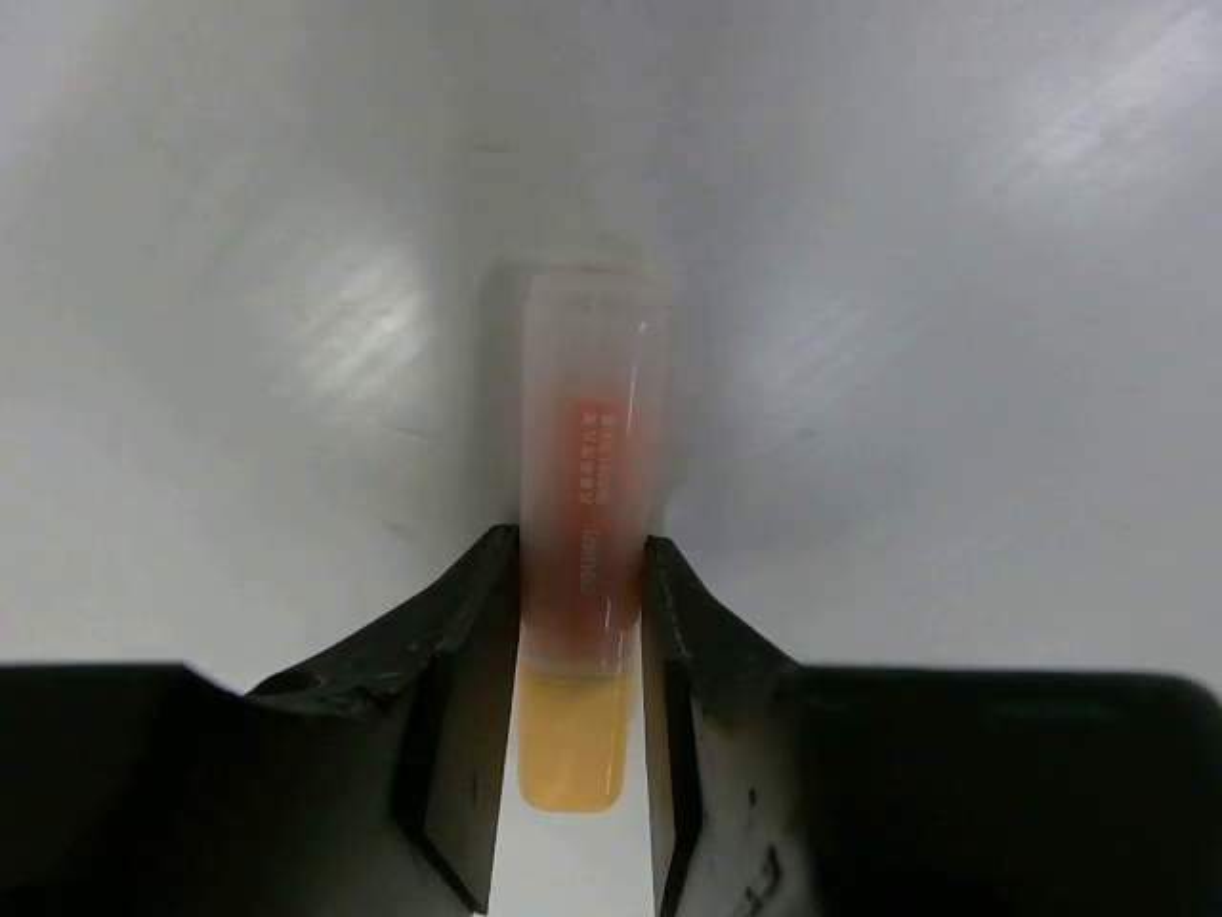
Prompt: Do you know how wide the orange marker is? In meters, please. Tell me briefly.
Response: Roughly 0.022 metres.

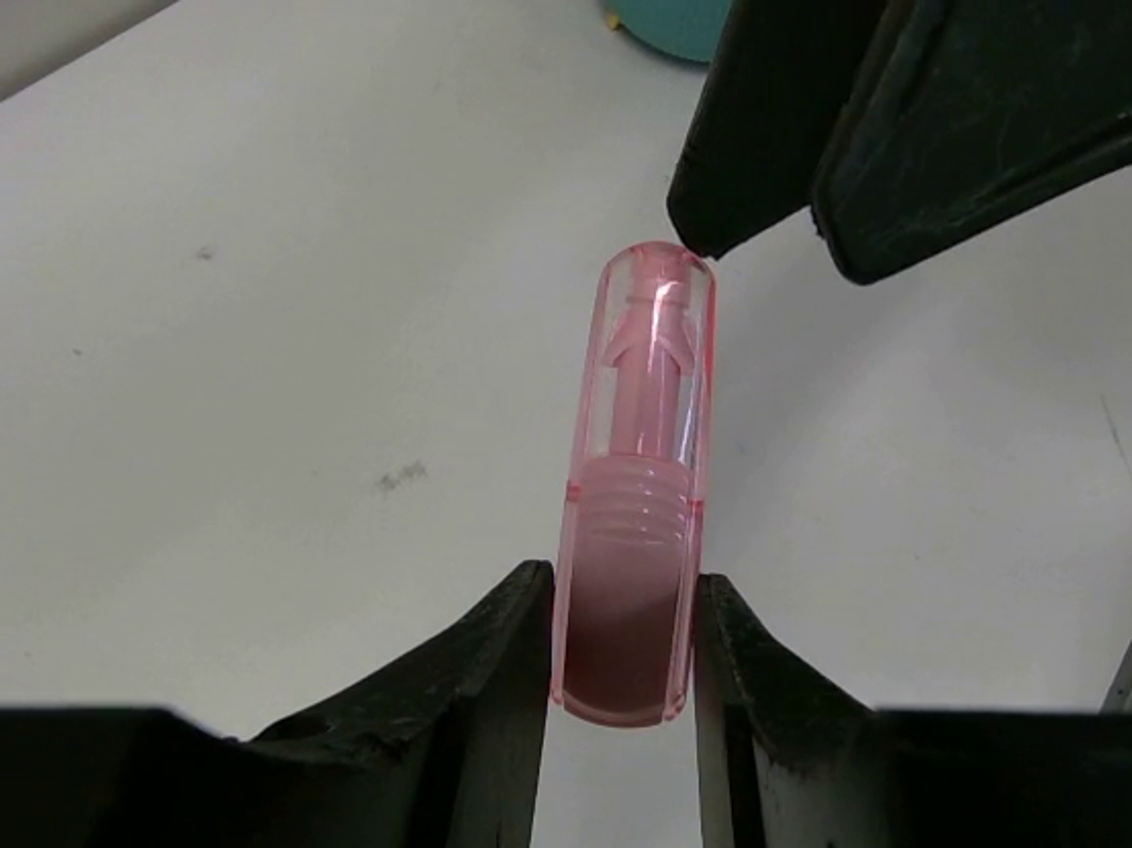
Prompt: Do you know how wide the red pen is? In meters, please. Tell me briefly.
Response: Roughly 0.024 metres.

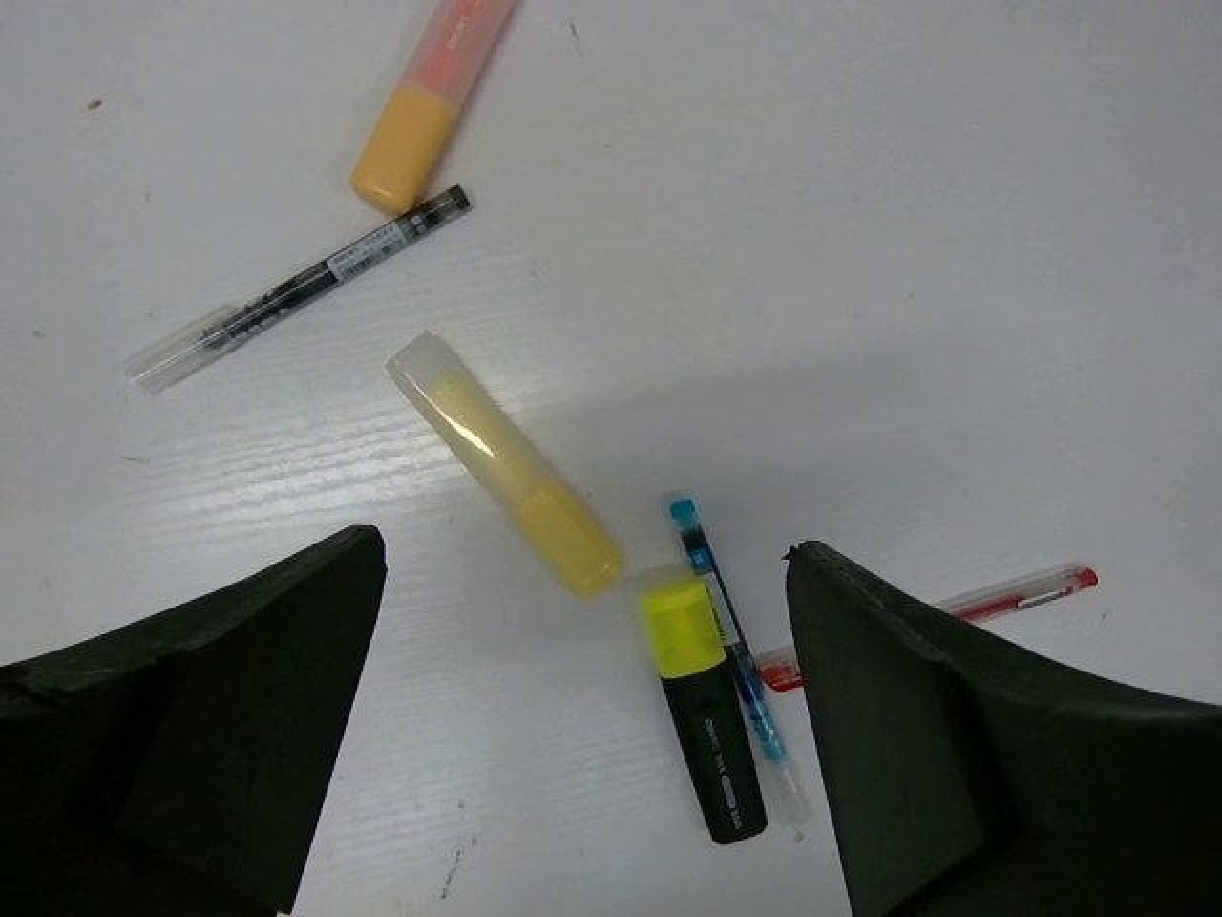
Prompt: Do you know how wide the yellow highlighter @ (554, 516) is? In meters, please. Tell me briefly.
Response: Roughly 0.024 metres.

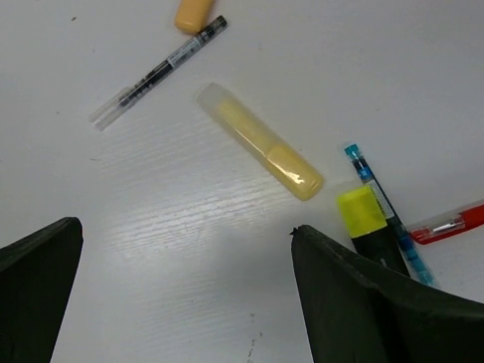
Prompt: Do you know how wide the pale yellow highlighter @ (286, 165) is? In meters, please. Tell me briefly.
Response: Roughly 0.024 metres.

